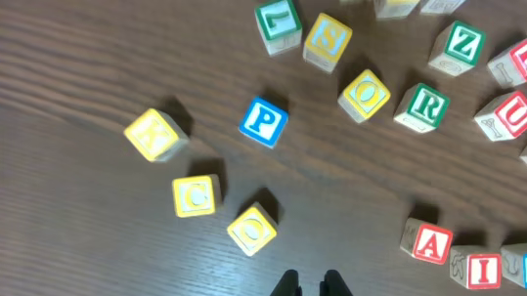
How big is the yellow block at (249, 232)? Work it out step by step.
Real size: about 3.3 cm
Opposite edges: (237, 243), (268, 217)
Size in pixels = sqrt((268 - 237)^2 + (243 - 217)^2) = 40 px
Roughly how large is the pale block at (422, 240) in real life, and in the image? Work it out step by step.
Real size: about 3.9 cm
Opposite edges: (403, 235), (449, 248)
Size in pixels = sqrt((449 - 403)^2 + (248 - 235)^2) = 48 px
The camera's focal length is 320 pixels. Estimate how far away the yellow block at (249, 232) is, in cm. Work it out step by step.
Depth = focal length * real size / size in pixels = 320 * 3.3 / 40 = 26.4 cm
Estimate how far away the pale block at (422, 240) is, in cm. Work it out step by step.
Depth = focal length * real size / size in pixels = 320 * 3.9 / 48 = 26.0 cm
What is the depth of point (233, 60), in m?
0.278
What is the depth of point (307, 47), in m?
0.254
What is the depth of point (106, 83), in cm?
27.1
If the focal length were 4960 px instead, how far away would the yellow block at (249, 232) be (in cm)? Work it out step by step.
Depth = focal length * real size / size in pixels = 4960 * 3.3 / 40 = 409.2 cm
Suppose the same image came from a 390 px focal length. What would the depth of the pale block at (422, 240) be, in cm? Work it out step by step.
Depth = focal length * real size / size in pixels = 390 * 3.9 / 48 = 31.7 cm
